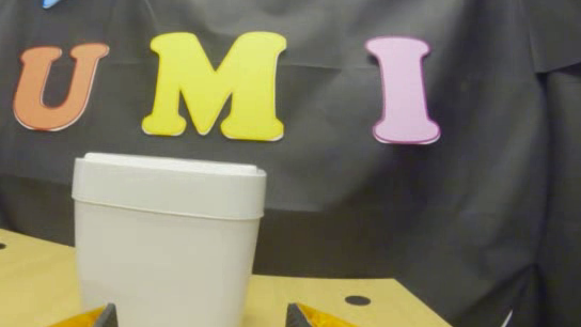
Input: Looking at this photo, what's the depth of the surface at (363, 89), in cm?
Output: About 78.9 centimetres.
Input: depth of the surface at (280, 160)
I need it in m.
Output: About 0.787 metres.
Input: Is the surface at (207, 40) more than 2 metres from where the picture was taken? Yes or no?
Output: No.
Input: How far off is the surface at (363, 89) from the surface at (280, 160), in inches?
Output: About 11.0 inches.
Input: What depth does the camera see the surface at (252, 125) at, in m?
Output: About 0.793 metres.
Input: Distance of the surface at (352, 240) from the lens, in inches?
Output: About 30.9 inches.
